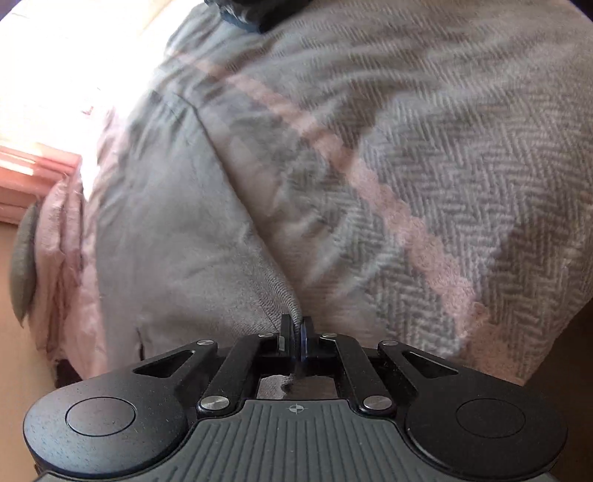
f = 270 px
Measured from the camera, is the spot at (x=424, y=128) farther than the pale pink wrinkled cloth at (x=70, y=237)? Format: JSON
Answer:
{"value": false}
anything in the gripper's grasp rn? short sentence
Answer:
It's pinching a fold of plain grey fabric.
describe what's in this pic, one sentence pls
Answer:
A two-fingered black gripper is over a bed with a grey herringbone blanket, pinching some plain grey fabric, with pink and grey pillows off to the left.
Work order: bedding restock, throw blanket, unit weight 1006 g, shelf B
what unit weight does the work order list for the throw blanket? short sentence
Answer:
The listed unit weight is 1006 g.
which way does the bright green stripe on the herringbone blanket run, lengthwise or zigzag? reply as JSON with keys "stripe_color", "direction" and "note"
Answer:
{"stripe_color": "pale pink", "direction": "lengthwise", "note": "the stripe is pale pink, not bright green"}
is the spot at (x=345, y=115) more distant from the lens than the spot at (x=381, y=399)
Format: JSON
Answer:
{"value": true}
